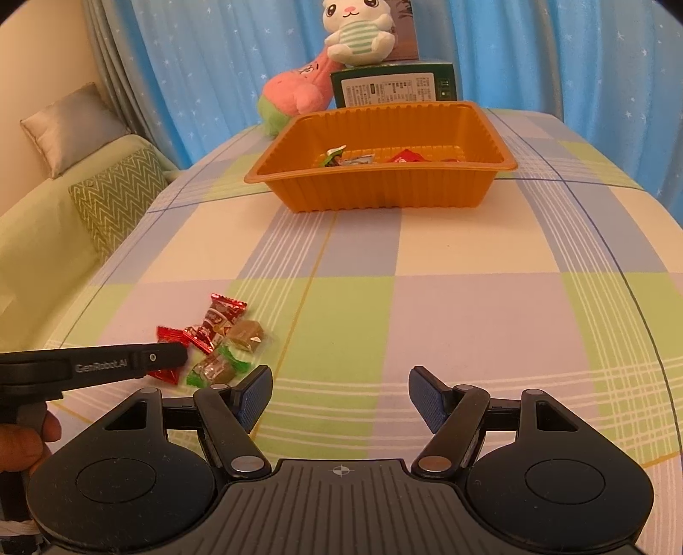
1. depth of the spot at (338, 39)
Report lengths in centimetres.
42.3
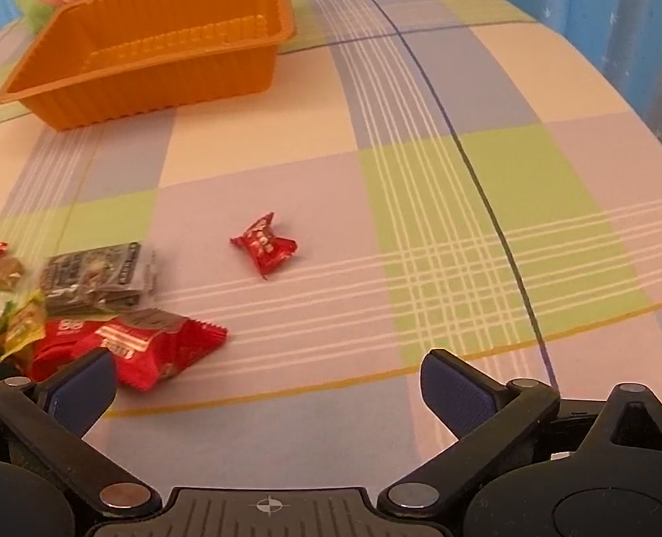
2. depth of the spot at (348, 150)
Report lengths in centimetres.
34.5
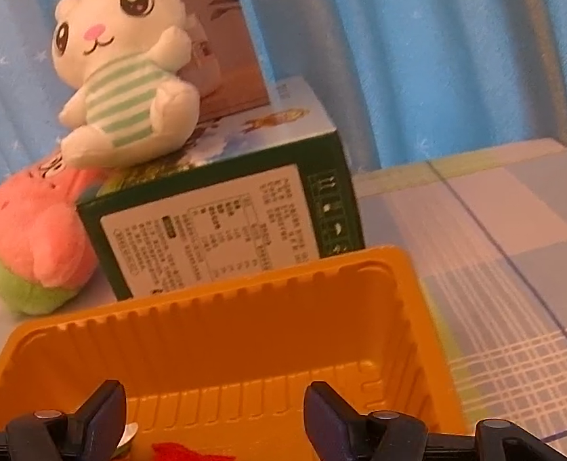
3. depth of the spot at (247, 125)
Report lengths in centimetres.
42.0
